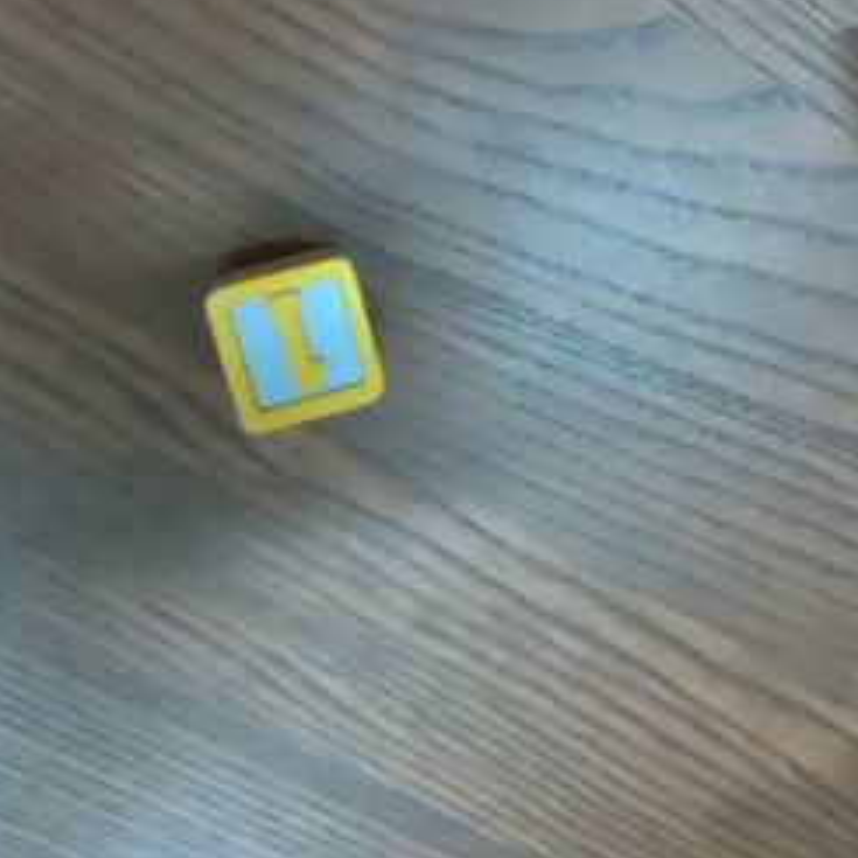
What depth does the camera see the yellow cube located at column 285, row 309 at?
[1] 78.4 centimeters
[2] 12.0 centimeters
[3] 41.9 centimeters
[4] 22.4 centimeters
Answer: [4]
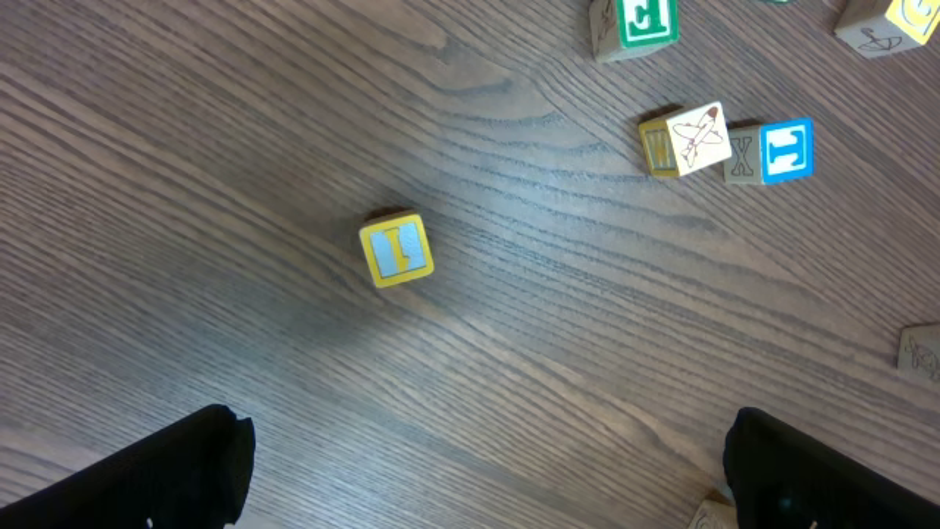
What depth does the camera see the pale wooden cube located at column 918, row 354 at?
[1] 45.8 centimeters
[2] 20.0 centimeters
[3] 69.3 centimeters
[4] 30.3 centimeters
Answer: [4]
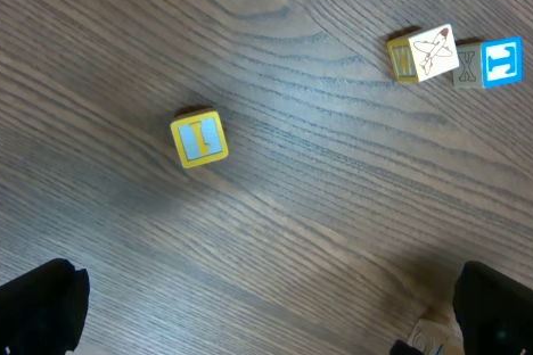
What depth does the camera see the wooden cube located at column 421, row 51 at?
[1] 23.7 centimeters
[2] 51.9 centimeters
Answer: [1]
